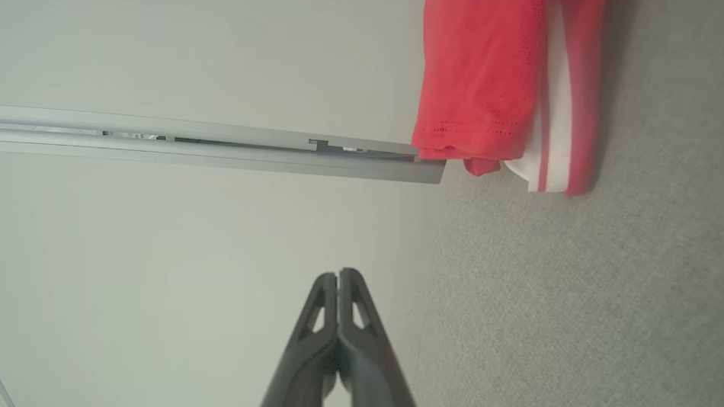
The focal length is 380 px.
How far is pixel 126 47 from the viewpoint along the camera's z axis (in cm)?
58.0

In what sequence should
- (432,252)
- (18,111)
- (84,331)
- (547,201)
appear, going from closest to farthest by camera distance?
(547,201), (432,252), (18,111), (84,331)

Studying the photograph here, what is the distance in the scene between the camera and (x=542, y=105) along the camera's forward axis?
0.205 metres

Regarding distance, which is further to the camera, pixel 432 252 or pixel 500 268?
pixel 432 252

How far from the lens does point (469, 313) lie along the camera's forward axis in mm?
283

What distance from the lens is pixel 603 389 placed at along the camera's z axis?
0.524 feet

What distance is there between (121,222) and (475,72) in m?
0.686

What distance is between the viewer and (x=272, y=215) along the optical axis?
69.7 cm

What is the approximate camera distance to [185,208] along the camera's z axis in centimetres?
67.5

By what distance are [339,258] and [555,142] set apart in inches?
22.68

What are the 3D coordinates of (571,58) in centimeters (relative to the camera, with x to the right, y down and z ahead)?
(10.2, -7.0, 19.8)

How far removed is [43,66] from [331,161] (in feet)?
1.575

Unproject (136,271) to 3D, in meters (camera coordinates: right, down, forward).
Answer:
(-0.447, 0.133, 0.701)

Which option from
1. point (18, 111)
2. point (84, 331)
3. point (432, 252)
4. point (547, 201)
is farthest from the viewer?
point (84, 331)

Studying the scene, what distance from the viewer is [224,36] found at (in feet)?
1.939

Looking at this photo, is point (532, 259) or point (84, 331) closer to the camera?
point (532, 259)

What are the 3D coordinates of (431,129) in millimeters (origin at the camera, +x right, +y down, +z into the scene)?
(43, -45, 243)

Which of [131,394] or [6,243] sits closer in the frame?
[6,243]

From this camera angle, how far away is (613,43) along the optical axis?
0.637ft

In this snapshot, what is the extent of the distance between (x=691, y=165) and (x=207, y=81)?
0.620 m

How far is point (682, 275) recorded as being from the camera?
140 mm

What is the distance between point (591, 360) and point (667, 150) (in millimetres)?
94

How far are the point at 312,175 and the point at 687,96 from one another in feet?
1.882
